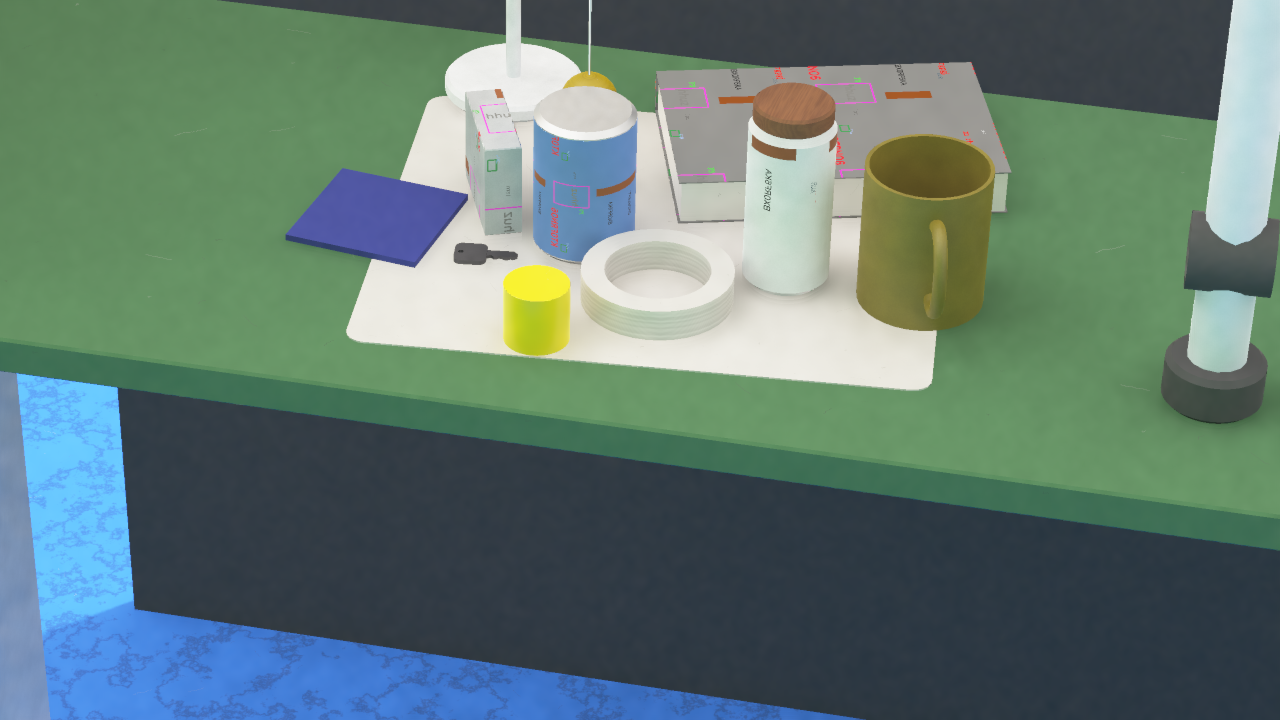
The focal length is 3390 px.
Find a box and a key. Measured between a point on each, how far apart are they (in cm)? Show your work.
Box: at (493, 161), depth ≈ 243.8 cm
Key: at (479, 254), depth ≈ 244.5 cm
Gap in the image plane ≈ 6.8 cm
Depth gap = 244.5 − 243.8 = 0.7 cm
Distance = √(gap in the image plane² + depth gap²) = √(6.8² + 0.7²) = 6.8 cm
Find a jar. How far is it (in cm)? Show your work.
Pixel: (789, 189)
Opposite edges: (785, 295), (795, 83)
Size in pixels = √((795 − 785)² + (295 − 83)²) = 212 px
Real size ≈ 15.2 cm
Distance from the camera = focal length × real size / size in pixels = 3390 × 15.2 / 212 = 243.1 cm
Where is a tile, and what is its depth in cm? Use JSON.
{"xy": [377, 217], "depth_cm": 248.1}
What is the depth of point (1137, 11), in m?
2.936
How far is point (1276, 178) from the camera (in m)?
2.568
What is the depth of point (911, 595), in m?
3.333
